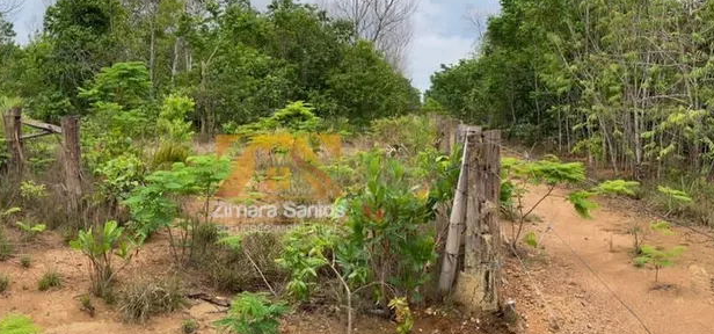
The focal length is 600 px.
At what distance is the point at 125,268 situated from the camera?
406cm

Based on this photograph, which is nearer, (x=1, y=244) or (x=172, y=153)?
(x=1, y=244)

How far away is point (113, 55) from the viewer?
10.8 meters

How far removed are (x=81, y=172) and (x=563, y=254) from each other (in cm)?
418

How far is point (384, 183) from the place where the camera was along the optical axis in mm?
3528

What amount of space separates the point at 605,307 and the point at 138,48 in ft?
34.1

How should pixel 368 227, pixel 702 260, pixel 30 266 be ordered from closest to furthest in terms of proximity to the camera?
pixel 368 227, pixel 30 266, pixel 702 260

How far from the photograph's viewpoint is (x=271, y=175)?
19.4 ft

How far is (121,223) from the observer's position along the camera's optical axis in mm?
4789

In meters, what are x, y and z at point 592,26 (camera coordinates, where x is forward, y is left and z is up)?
(9.59, -3.47, 2.09)

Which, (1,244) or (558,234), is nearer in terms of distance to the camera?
(1,244)

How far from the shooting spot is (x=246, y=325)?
300 centimetres

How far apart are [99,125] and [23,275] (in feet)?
10.5

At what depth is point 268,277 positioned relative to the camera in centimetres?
405

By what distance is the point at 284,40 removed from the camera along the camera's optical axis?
12.8m

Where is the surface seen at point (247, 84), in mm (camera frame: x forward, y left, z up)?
(11002, 2033, 1530)

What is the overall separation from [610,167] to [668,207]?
9.27 ft

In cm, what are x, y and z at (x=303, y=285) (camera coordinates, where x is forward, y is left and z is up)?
(315, 29, -62)

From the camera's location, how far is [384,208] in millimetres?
3331

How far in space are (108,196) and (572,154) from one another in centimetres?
886

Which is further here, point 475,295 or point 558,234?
point 558,234

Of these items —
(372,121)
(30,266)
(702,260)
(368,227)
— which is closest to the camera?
(368,227)

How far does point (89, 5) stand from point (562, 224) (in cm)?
886
